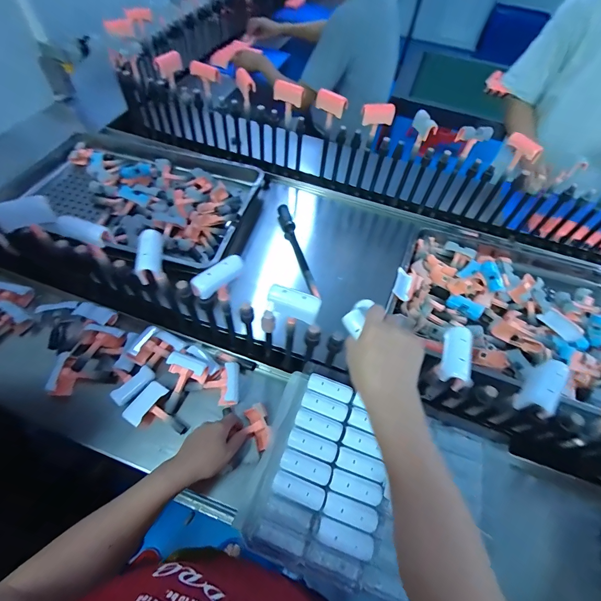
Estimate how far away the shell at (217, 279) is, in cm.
47.0
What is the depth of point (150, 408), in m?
0.566
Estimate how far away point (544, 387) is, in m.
0.406
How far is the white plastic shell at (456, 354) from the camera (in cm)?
42.9
